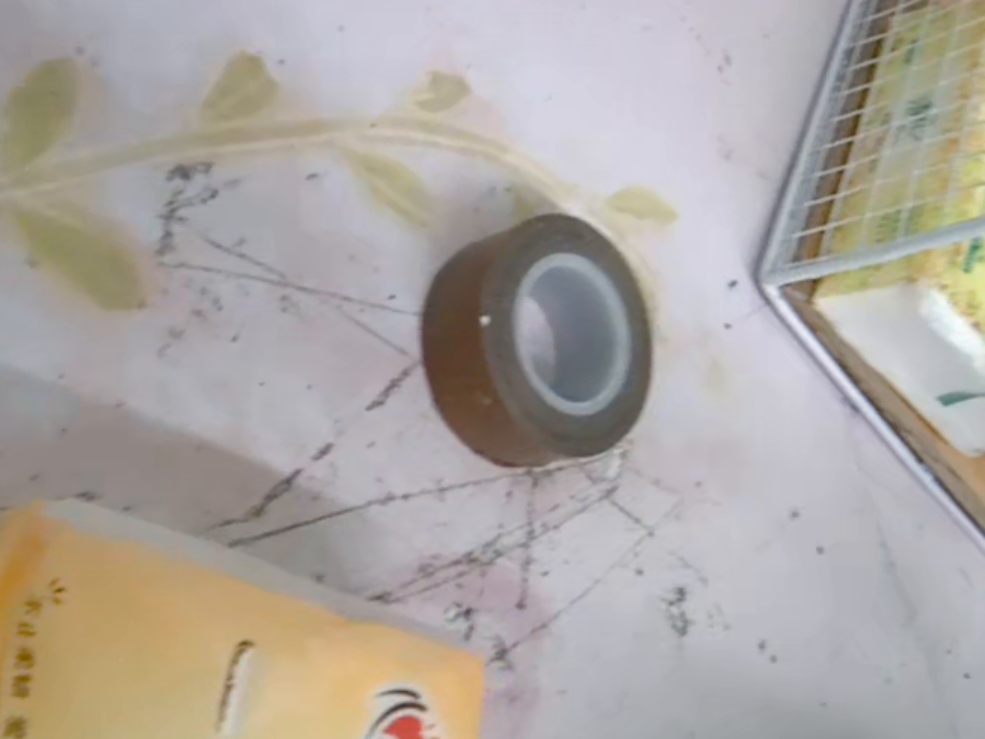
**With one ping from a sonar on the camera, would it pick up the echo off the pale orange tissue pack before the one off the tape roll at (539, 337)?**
Yes.

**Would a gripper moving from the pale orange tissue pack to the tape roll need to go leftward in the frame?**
No.

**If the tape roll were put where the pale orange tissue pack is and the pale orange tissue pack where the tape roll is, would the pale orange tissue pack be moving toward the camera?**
No.

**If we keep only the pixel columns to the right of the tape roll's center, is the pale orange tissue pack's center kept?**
No.

